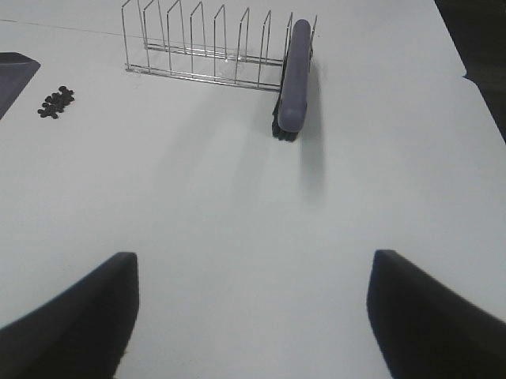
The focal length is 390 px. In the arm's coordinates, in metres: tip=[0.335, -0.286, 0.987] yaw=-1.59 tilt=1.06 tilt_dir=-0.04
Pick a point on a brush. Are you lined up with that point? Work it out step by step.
Brush: pixel (294, 75)
Spot straight below the gripper: below the image
Error right in the image ≈ 0.063 m
Error up in the image ≈ 0.331 m
Image right, in the arm's axes = (cos(yaw), sin(yaw)) = (cos(-1.59), sin(-1.59)) = (-0.019, -1.000)
Image up, in the arm's axes = (-sin(yaw), cos(yaw)) = (1.000, -0.019)
Move = error right × image right + error up × image up = 0.063 × (-0.019, -1.000) + 0.331 × (1.000, -0.019) = (0.330, -0.069) m
New position = tip + move = (0.335, -0.286) + (0.330, -0.069) = (0.665, -0.355) m
Length of the move = √(0.330² + (-0.069)²) = 0.337 m
Lined up (within 0.02 m)? 0.337 ≥ 0.02, so no
